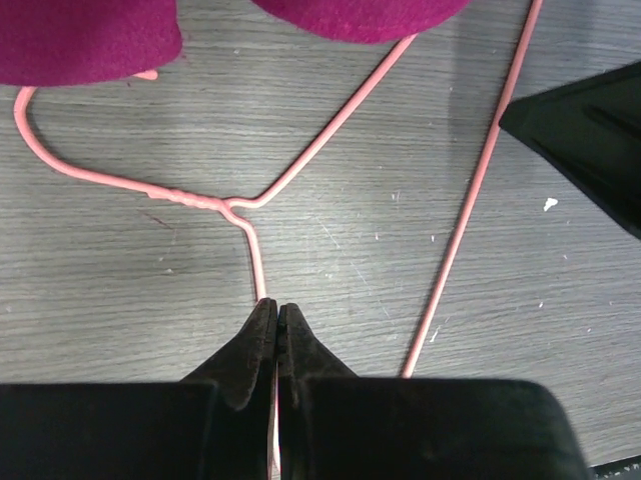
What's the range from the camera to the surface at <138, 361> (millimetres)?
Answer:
~191 mm
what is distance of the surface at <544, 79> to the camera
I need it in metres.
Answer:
~0.250 m
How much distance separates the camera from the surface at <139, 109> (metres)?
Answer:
~0.173 m
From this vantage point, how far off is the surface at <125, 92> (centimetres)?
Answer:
~17.0 cm
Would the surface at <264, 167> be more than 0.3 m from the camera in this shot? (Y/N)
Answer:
N
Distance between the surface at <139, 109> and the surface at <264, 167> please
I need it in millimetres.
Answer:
~59 mm
